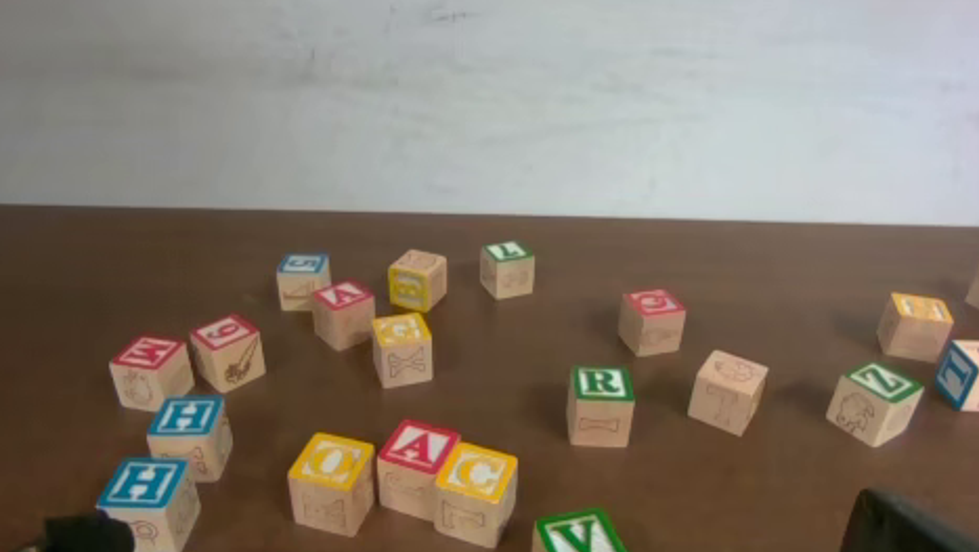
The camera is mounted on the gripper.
If a vertical line swept across the image from right to left, which would it hit last: the green-faced cube near column 877, row 395 or the plain cube near column 728, row 385? The plain cube.
If the plain cube near column 728, row 385 had been mistakenly moved to exactly where the green-faced cube near column 877, row 395 is, which way would it need to go back in the image, left or right? Left.
